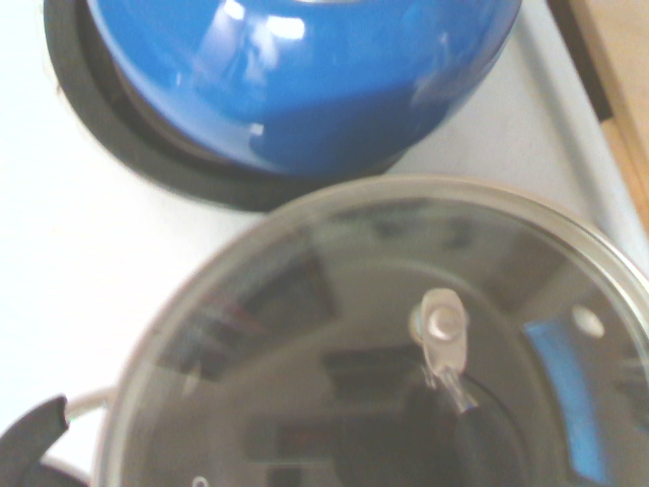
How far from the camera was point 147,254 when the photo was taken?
275 mm

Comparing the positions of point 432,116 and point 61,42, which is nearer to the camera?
point 432,116

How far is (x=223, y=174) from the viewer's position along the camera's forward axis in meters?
0.276

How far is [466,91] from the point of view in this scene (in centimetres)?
21.4

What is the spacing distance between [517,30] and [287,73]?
0.554 ft

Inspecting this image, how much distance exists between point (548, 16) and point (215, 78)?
0.641ft

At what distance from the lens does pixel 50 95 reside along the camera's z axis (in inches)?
10.75

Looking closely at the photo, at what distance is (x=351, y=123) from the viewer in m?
0.204

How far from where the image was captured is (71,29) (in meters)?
0.271

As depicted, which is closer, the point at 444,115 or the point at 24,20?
the point at 444,115

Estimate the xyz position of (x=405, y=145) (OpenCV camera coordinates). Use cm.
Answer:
(2.9, -3.4, 22.4)

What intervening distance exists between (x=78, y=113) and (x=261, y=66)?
0.402 feet

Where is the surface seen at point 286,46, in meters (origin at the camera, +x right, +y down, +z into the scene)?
(-0.011, -0.056, 0.179)

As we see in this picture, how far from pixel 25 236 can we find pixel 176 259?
64mm

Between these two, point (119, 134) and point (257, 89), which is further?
point (119, 134)

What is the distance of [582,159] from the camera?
305mm

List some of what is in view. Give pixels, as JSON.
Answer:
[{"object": "knob", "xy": [443, 336]}, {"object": "lid", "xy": [335, 336]}]

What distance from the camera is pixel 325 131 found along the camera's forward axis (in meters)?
0.206
